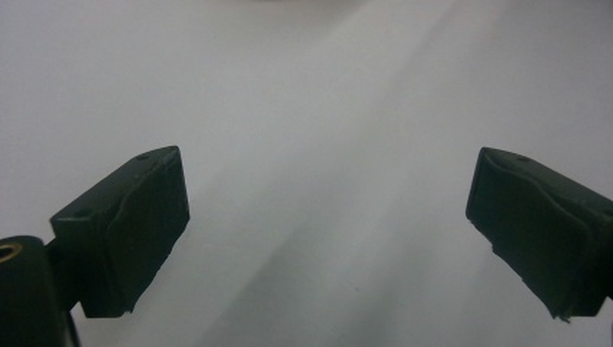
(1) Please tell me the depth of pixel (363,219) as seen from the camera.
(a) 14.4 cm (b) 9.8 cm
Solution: (a)
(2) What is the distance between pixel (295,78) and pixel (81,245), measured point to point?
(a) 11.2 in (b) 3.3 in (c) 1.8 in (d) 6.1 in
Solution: (d)
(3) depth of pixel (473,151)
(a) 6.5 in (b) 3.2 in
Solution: (a)
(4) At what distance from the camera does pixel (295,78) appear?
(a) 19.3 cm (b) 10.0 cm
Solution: (a)
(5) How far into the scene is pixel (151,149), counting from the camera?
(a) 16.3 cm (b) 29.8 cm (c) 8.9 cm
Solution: (a)
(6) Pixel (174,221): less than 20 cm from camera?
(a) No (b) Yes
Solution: (b)
